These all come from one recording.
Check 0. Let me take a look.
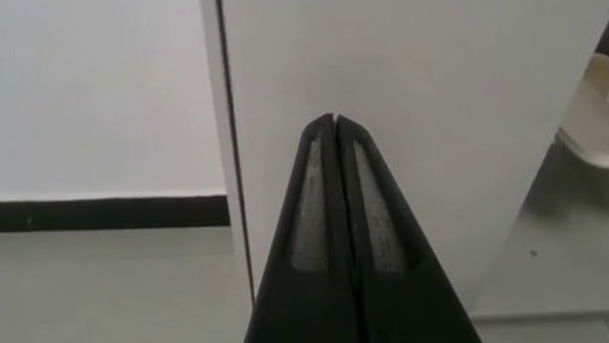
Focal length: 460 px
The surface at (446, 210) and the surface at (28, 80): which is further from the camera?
the surface at (28, 80)

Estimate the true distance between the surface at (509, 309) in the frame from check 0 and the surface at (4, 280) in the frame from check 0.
~0.70 meters

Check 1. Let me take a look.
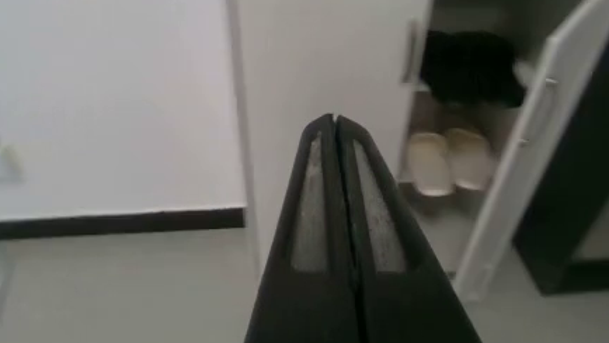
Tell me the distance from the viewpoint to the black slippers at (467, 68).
~0.72 meters

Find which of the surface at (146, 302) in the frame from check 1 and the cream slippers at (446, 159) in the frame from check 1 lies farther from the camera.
the surface at (146, 302) in the frame from check 1

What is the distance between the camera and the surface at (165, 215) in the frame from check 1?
~1.12 meters

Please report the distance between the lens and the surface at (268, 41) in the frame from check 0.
~0.26 meters

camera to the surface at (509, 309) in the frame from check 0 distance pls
~0.52 meters

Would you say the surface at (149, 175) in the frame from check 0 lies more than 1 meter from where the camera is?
no

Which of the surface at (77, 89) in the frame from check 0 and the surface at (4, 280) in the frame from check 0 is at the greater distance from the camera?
the surface at (4, 280) in the frame from check 0

